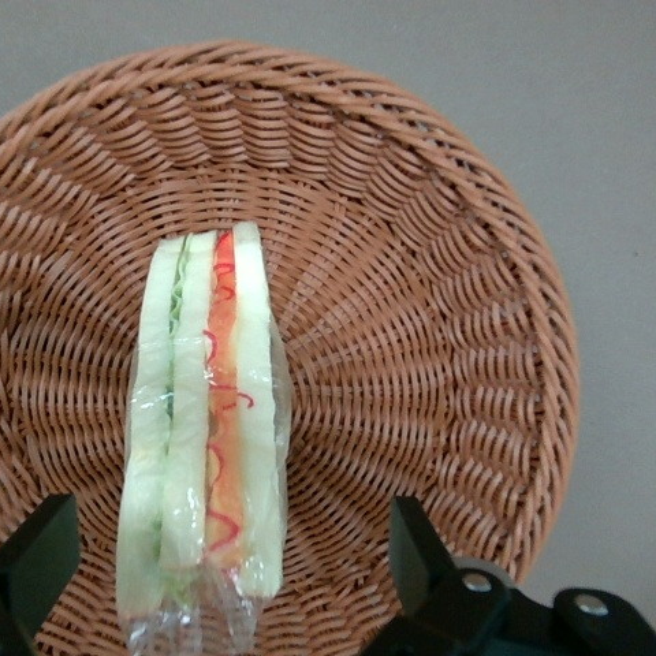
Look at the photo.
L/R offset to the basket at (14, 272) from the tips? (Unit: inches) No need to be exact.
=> Left: 4 inches.
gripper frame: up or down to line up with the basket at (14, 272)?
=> Up.
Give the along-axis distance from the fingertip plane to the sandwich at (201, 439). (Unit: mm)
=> 6 millimetres.
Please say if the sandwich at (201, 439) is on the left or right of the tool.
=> Left.
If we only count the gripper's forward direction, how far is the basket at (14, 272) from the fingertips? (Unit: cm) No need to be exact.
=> 9 centimetres.
